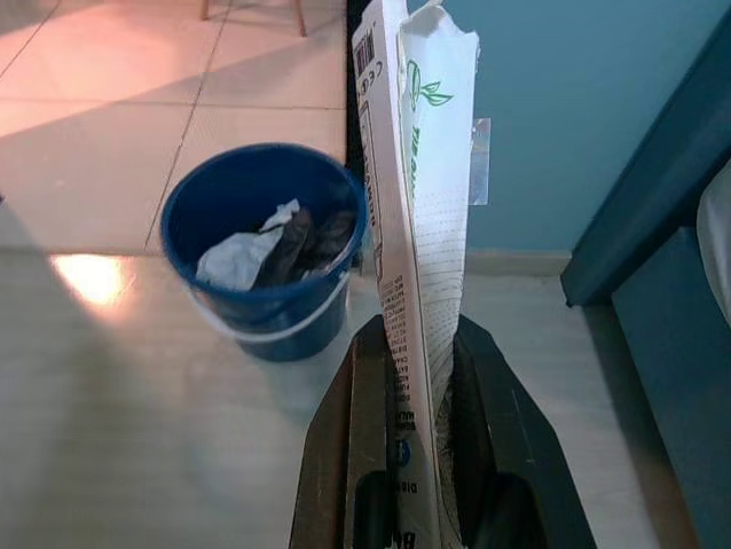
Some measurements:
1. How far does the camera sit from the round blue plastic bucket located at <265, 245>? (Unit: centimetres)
Relative to the camera, the round blue plastic bucket located at <265, 245> sits at a depth of 73.7 centimetres.
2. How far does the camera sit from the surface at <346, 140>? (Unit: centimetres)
Relative to the camera, the surface at <346, 140> sits at a depth of 70.6 centimetres.
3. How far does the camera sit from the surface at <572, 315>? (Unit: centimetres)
Relative to the camera, the surface at <572, 315> sits at a depth of 87.4 centimetres.
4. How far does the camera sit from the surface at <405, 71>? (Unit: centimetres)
Relative to the camera, the surface at <405, 71> sits at a depth of 9.3 centimetres.
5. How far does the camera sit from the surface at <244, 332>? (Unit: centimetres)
Relative to the camera, the surface at <244, 332> sits at a depth of 67.1 centimetres.
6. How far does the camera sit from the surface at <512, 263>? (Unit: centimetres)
Relative to the camera, the surface at <512, 263> sits at a depth of 87.1 centimetres.
